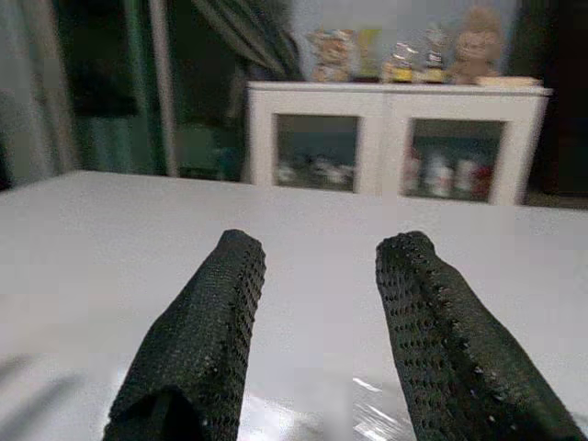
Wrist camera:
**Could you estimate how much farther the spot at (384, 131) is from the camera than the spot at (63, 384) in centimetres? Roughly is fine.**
Approximately 71 cm.

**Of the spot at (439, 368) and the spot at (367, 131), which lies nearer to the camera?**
The spot at (439, 368).

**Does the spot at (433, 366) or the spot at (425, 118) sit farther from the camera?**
The spot at (425, 118).

